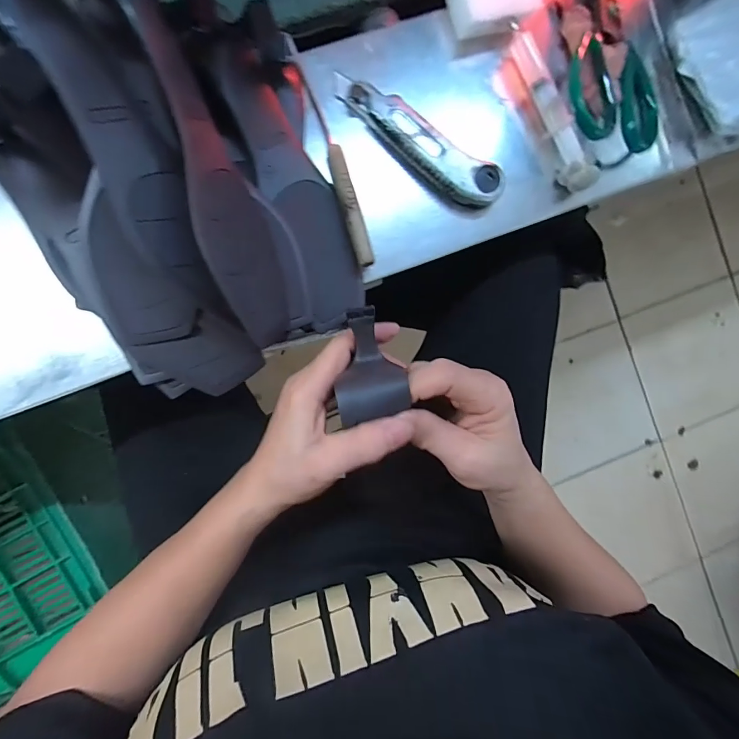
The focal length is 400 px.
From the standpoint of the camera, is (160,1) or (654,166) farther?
(654,166)

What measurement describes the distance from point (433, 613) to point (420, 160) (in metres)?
0.325

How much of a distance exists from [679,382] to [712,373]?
0.093 m

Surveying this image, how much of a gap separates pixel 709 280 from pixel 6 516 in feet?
6.060

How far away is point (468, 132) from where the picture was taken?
1.218 ft

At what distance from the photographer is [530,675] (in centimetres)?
20.0

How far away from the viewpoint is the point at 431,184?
34.9 cm

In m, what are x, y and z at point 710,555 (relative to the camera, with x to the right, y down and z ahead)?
(1.100, 0.600, 1.306)

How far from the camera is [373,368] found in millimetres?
278

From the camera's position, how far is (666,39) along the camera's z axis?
0.371 meters

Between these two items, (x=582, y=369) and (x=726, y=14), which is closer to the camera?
(x=726, y=14)

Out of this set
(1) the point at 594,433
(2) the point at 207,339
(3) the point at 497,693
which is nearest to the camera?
(3) the point at 497,693

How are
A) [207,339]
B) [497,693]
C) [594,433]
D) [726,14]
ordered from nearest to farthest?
1. [497,693]
2. [207,339]
3. [726,14]
4. [594,433]

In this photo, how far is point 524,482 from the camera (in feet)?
0.910

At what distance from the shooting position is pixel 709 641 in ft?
4.198

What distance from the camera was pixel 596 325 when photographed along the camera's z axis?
1.273 meters

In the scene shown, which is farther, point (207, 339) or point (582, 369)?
point (582, 369)

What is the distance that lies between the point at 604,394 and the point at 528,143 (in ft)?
3.660

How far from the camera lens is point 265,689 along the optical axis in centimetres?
19.8

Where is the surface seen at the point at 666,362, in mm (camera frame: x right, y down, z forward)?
(1033, -24, 1408)

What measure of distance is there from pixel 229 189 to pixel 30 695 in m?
0.358

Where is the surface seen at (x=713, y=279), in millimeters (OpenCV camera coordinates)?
(1118, -293, 1316)

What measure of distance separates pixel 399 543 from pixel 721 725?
0.209 metres
